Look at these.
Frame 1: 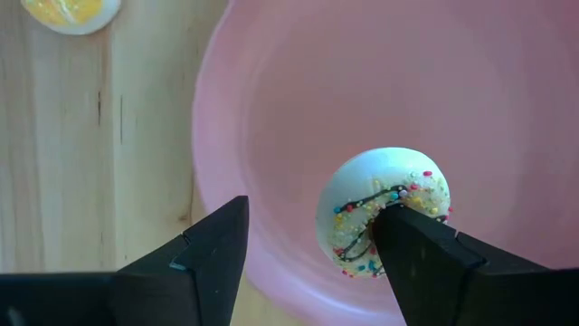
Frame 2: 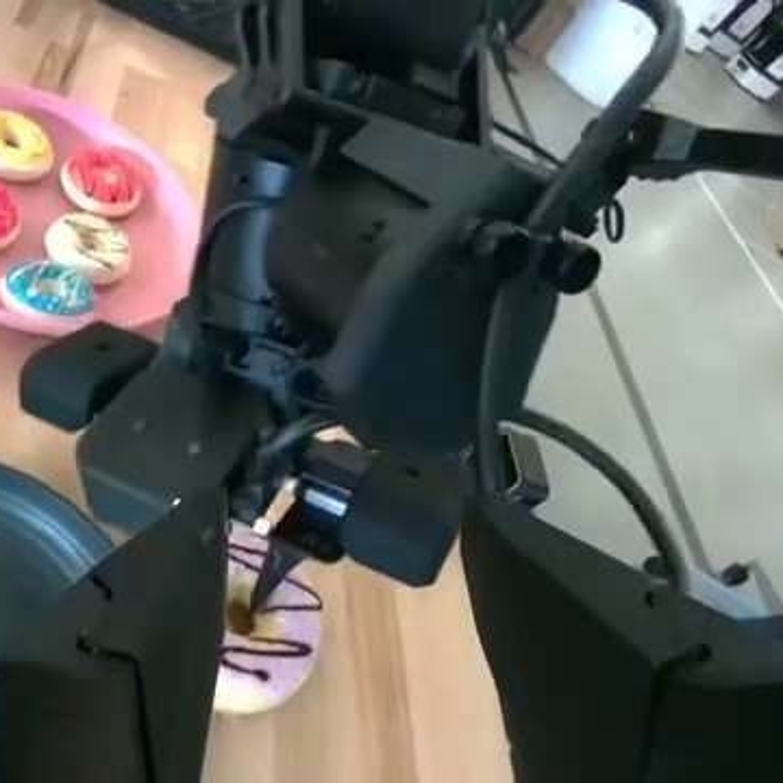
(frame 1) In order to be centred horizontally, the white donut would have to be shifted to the left.
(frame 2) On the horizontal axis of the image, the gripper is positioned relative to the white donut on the right.
